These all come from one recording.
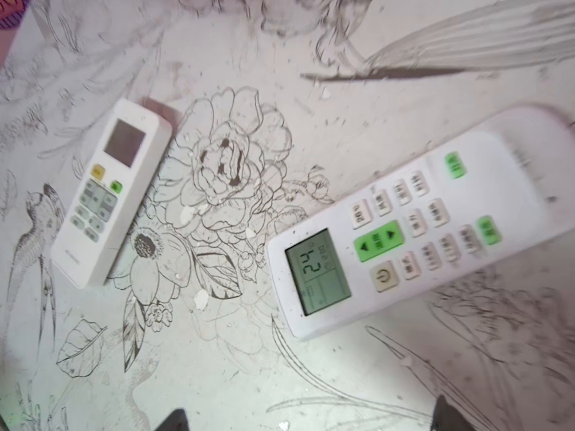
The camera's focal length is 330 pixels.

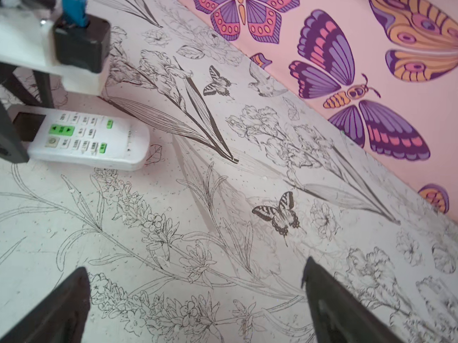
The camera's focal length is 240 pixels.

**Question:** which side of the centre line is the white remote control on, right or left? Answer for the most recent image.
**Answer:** Left.

